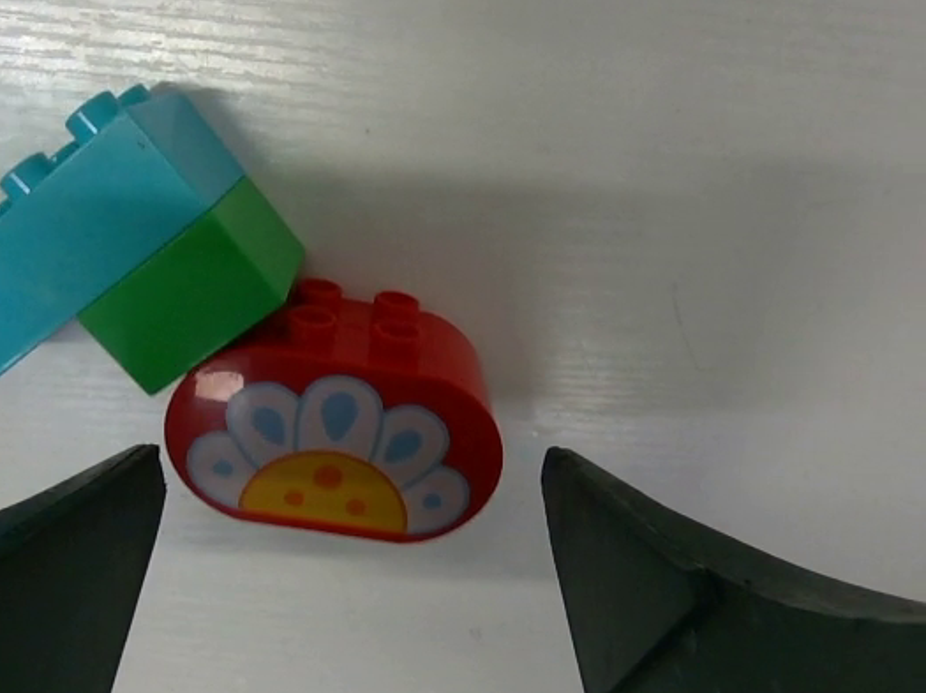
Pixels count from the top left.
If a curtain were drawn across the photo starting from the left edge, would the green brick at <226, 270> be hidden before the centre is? yes
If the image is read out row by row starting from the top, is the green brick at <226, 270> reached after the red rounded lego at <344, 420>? no
